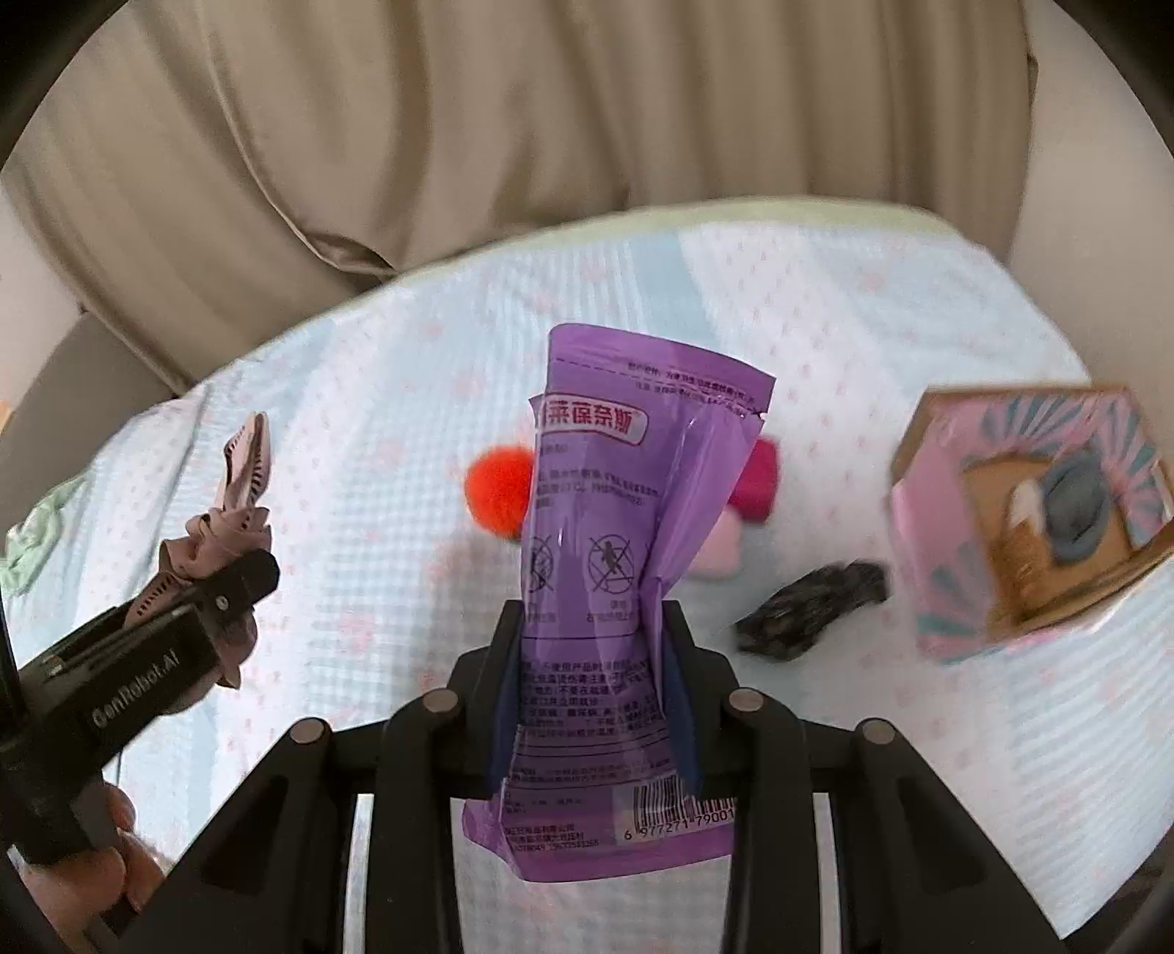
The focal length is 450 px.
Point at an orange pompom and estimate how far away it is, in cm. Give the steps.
Position in the image: (495, 481)
Edges: (491, 532), (503, 446)
Apparent span = √((503 − 491)² + (532 − 446)²) = 87 px
True span ≈ 6.6 cm
Depth = focal length × true span ÷ apparent span = 450 × 6.6 ÷ 87 = 34.1 cm
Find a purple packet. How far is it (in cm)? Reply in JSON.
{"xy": [650, 428], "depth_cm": 13.0}
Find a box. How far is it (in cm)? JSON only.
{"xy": [939, 485], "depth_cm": 22.7}
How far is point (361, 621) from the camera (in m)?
0.353
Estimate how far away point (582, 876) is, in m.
0.095
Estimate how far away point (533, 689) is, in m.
0.109
